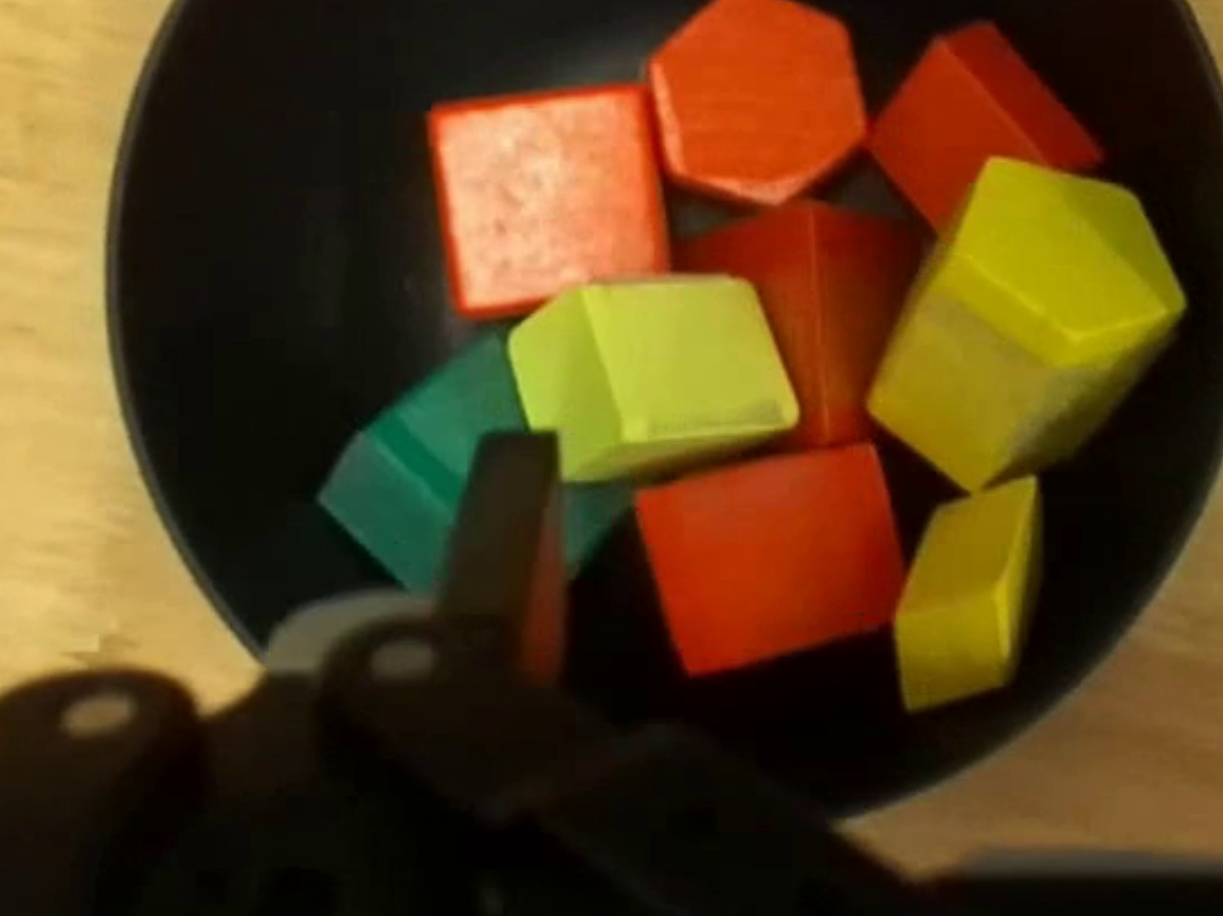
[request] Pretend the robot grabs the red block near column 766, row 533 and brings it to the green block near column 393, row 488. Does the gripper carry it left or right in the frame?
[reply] left
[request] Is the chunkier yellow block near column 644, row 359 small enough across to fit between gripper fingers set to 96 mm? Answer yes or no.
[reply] Yes
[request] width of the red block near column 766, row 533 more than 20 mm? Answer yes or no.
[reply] Yes
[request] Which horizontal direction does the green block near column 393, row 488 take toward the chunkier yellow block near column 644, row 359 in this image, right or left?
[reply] right
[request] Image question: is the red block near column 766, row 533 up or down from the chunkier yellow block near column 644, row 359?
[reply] down
